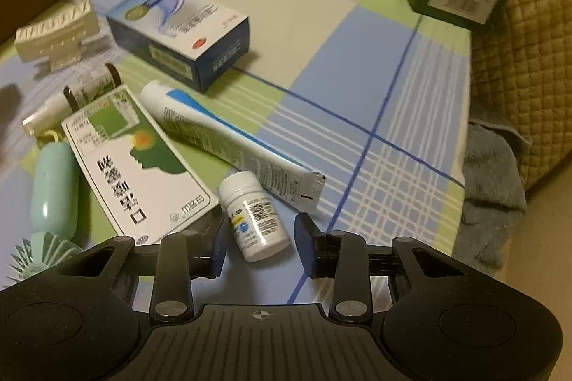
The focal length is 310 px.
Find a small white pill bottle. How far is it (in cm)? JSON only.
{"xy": [260, 233], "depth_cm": 15.7}
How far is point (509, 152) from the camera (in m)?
0.421
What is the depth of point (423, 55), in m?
0.288
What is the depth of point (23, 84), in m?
0.239
